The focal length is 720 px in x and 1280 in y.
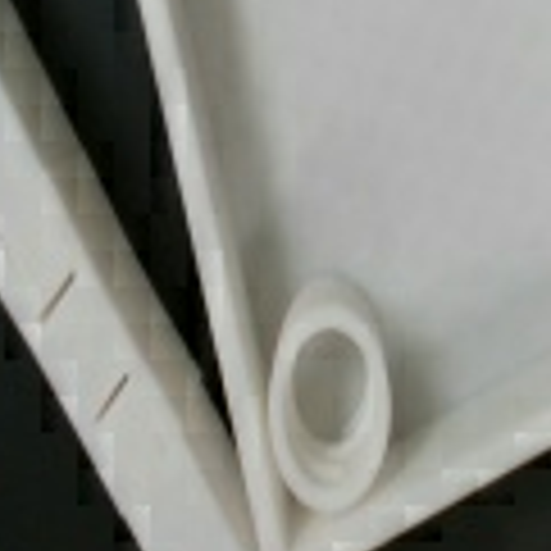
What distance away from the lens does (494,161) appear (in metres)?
0.206

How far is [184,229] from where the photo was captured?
218 millimetres

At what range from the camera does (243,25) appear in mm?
208

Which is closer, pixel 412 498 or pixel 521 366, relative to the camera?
pixel 412 498

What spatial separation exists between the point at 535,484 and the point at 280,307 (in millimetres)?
86

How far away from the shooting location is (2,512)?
8.99 inches

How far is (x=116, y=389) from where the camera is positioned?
0.198 m

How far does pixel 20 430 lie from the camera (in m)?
0.225

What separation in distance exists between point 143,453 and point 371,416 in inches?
2.42

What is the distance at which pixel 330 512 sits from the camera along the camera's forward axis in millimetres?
196

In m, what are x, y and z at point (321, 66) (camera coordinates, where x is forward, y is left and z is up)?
(0.207, -0.013, 0.034)

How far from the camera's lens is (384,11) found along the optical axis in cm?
20.4

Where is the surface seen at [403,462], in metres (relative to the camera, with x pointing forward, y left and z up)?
(0.204, -0.037, -0.030)

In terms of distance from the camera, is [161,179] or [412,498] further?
[161,179]

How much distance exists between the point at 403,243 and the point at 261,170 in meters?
0.043

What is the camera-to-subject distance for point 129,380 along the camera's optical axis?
0.647ft

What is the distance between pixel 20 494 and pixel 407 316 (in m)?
0.119

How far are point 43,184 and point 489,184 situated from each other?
0.122 metres

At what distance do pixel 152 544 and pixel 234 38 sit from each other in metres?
0.082

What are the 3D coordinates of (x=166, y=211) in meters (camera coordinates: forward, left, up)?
(0.218, 0.032, 0.010)
